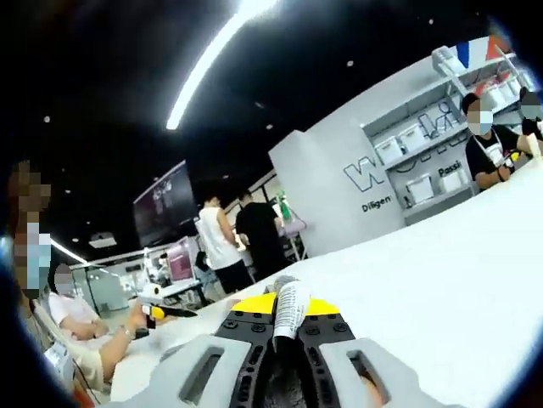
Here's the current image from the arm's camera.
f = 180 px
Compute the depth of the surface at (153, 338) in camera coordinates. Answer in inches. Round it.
15 in, roughly.
